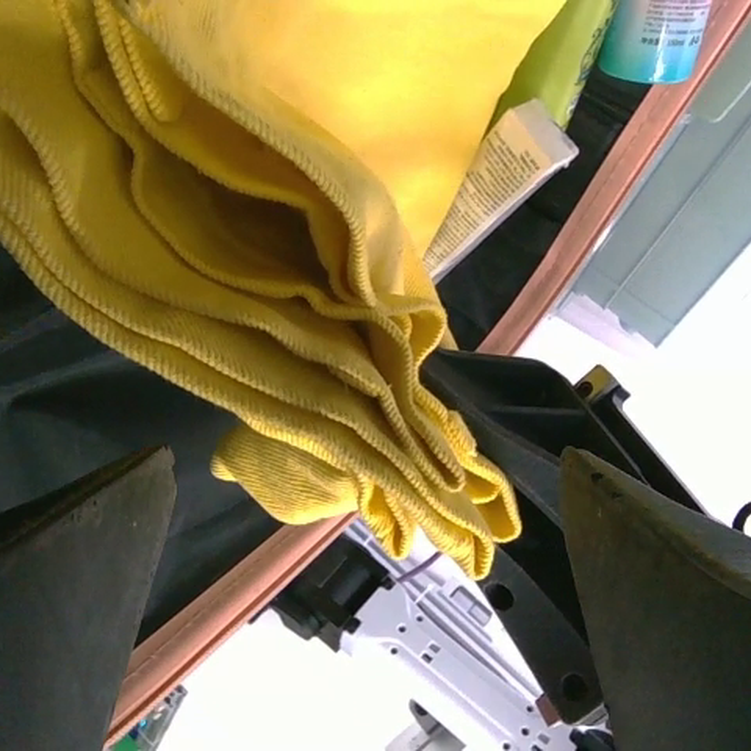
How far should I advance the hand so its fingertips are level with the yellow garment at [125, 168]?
3.0 cm
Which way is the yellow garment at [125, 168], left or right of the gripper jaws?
Left
